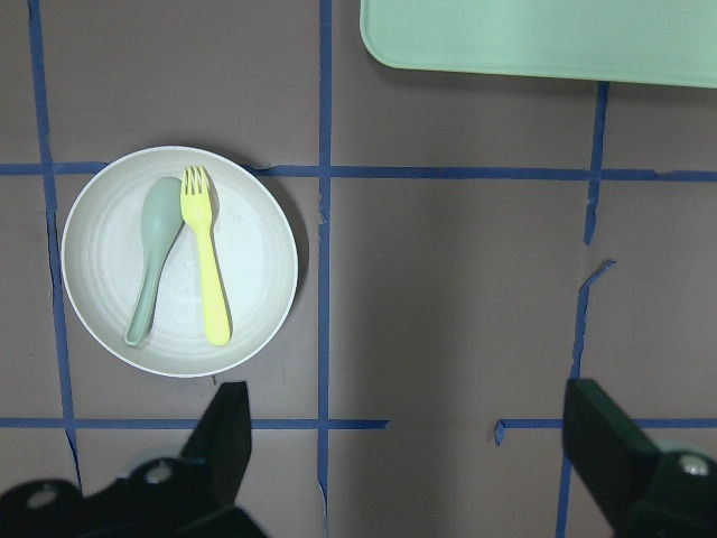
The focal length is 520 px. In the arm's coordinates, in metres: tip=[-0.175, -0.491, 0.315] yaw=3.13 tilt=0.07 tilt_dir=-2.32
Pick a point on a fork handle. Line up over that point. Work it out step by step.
Fork handle: pixel (217, 330)
Going straight down, the gripper lands at: (371, 256)
Offset right in the image ≈ -0.138 m
Offset up in the image ≈ -0.062 m
Image right, in the arm's axes = (cos(yaw), sin(yaw)) = (cos(3.13), sin(3.13)) = (-1.000, 0.012)
Image up, in the arm's axes = (-sin(yaw), cos(yaw)) = (-0.012, -1.000)
Move = offset right × image right + offset up × image up = -0.138 × (-1.000, 0.012) + (-0.062) × (-0.012, -1.000) = (0.139, 0.060) m
Target = tip + move = (-0.175, -0.491) + (0.139, 0.060) = (-0.036, -0.431) m
Length of the move = √(0.139² + 0.060²) = 0.151 m
Lined up before the move (within 0.02 m)? 0.151 ≥ 0.02, so no
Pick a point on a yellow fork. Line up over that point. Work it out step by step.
Yellow fork: pixel (195, 184)
Going straight down, the gripper lands at: (371, 256)
Offset right in the image ≈ -0.147 m
Offset up in the image ≈ 0.067 m
Image right, in the arm's axes = (cos(yaw), sin(yaw)) = (cos(3.13), sin(3.13)) = (-1.000, 0.012)
Image up, in the arm's axes = (-sin(yaw), cos(yaw)) = (-0.012, -1.000)
Move = offset right × image right + offset up × image up = -0.147 × (-1.000, 0.012) + 0.067 × (-0.012, -1.000) = (0.146, -0.069) m
Target = tip + move = (-0.175, -0.491) + (0.146, -0.069) = (-0.029, -0.560) m
Length of the move = √(0.146² + (-0.069)²) = 0.161 m
Lined up before the move (within 0.02 m)? 0.161 ≥ 0.02, so no
